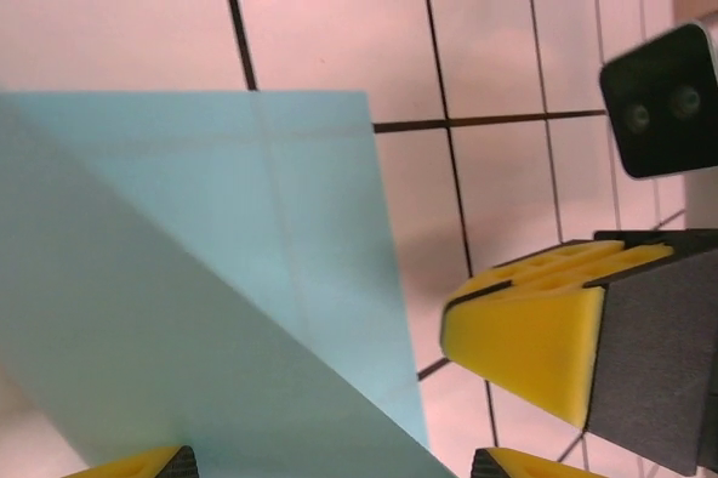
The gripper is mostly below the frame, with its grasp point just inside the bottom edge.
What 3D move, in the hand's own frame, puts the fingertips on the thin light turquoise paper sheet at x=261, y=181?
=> 2.2 cm to the left, 3.8 cm up, 7.8 cm forward
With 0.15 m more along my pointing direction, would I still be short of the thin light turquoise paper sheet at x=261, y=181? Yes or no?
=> no
